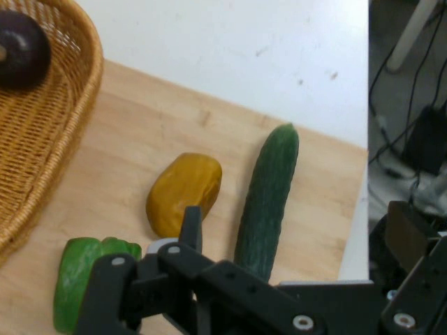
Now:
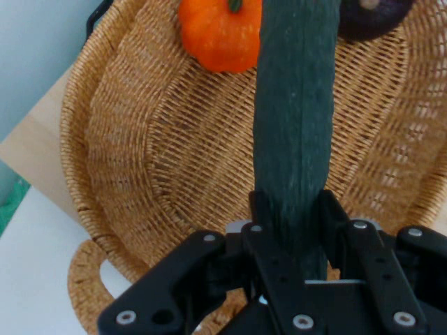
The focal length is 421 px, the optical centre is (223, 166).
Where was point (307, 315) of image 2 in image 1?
on the gripper
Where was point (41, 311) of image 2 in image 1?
out of view
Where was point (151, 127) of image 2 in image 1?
out of view
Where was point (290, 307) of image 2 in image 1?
on the gripper
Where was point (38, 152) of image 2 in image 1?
out of view
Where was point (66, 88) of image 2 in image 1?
out of view
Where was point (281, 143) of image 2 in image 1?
out of view
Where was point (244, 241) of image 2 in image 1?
on the gripper
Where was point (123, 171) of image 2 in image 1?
out of view
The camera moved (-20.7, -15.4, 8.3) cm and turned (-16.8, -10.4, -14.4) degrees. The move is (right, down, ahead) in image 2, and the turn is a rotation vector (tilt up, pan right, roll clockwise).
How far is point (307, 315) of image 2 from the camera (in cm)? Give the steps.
In image 1: it moves with the camera, so can't triangulate
Estimated depth ≈ 9.8 cm
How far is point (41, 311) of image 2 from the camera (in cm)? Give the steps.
In image 1: out of view, so can't triangulate
Estimated depth ≈ 33.8 cm
